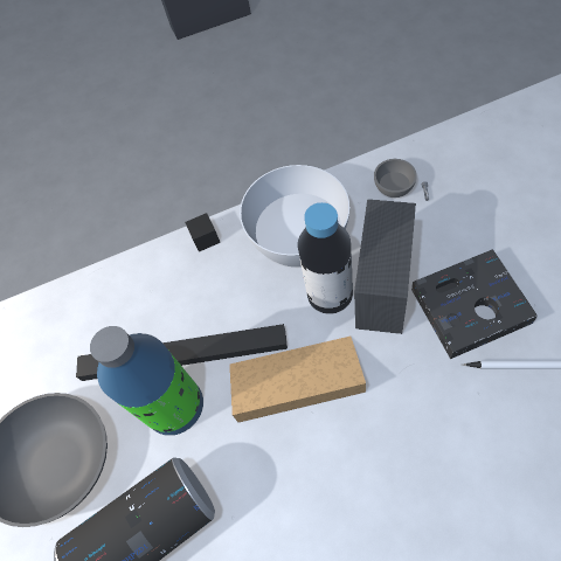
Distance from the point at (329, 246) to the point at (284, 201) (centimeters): 19 centimetres
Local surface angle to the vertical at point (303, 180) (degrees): 15 deg
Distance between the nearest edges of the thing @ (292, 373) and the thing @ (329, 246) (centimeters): 3 centimetres
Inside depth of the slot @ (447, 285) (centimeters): 1 centimetre
